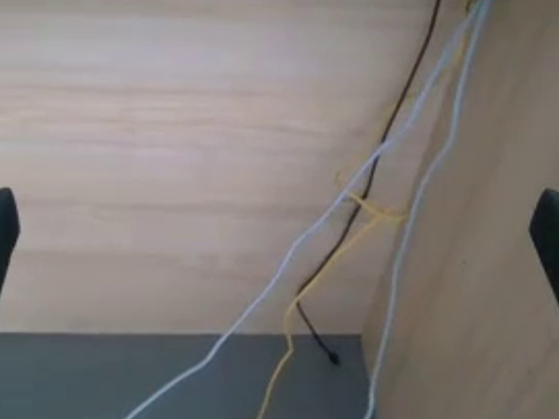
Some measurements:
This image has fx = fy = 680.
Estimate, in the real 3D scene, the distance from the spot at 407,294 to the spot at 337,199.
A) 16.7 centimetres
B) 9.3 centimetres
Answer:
A
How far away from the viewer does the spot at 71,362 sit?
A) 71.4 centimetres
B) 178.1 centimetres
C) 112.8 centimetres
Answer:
C
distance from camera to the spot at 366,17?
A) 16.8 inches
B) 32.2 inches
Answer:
B
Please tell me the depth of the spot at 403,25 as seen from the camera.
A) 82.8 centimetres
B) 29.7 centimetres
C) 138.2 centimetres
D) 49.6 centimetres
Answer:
A
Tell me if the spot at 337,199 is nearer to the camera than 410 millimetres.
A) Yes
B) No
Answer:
B
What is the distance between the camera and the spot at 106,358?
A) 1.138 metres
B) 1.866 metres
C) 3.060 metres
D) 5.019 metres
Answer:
A
